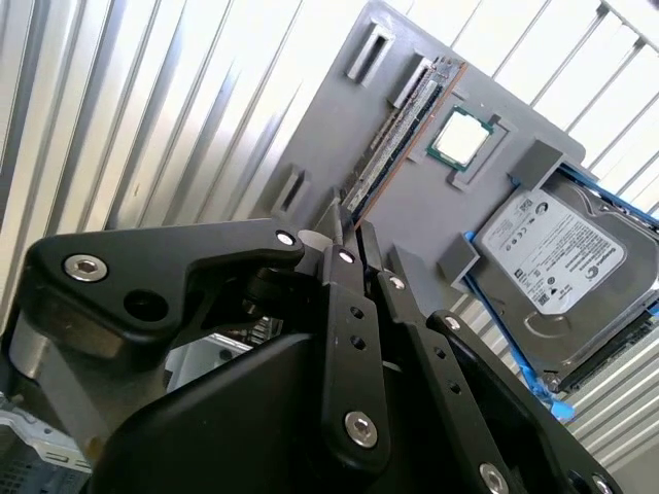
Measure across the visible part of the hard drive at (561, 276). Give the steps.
Actual size ≈ 9.8 cm
Edge pixels: (503, 323), (634, 218)
Size in pixels = √((634 - 503)² + (323 - 218)²) = 168 px
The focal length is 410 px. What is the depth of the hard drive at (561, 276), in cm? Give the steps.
Distance from the camera = focal length × actual size / size in pixels = 410 × 9.8 / 168 = 23.9 cm
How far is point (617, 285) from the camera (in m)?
0.216
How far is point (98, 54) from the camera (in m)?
0.271
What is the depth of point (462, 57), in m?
0.277
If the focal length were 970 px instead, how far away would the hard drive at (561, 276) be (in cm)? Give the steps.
Distance from the camera = focal length × actual size / size in pixels = 970 × 9.8 / 168 = 56.6 cm
